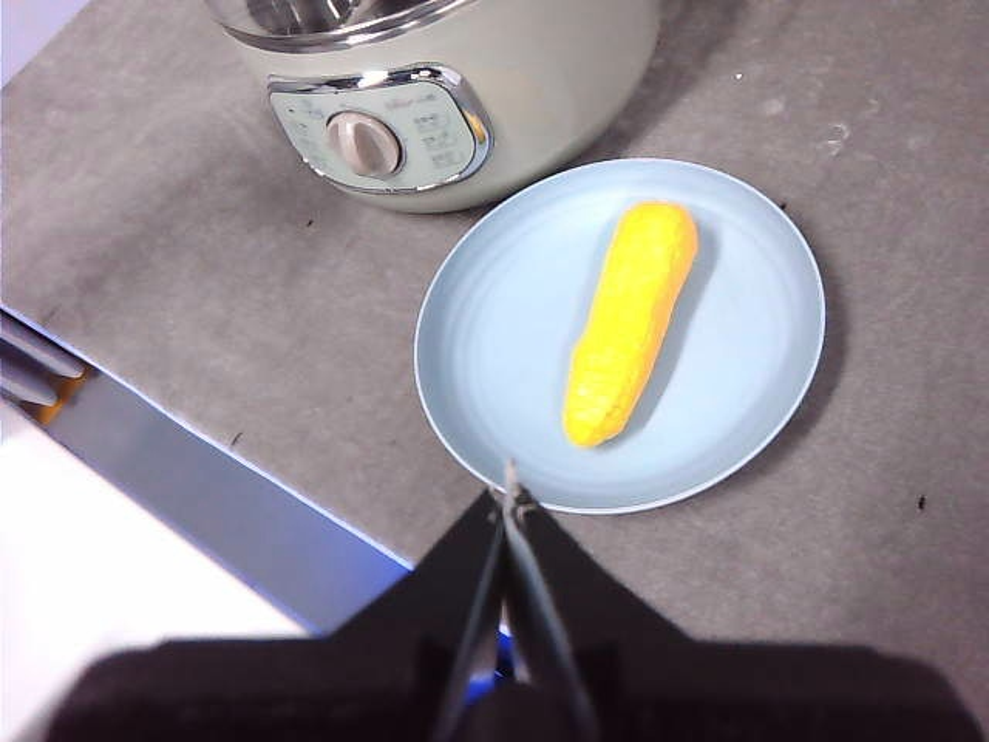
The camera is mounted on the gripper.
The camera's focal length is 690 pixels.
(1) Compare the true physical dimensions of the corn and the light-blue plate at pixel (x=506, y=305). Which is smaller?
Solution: the corn
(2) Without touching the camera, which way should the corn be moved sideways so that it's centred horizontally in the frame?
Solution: left
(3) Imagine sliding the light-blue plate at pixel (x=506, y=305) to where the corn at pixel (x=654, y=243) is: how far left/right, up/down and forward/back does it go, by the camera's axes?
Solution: right: 7.1 centimetres / up: 2.5 centimetres / back: 5.2 centimetres
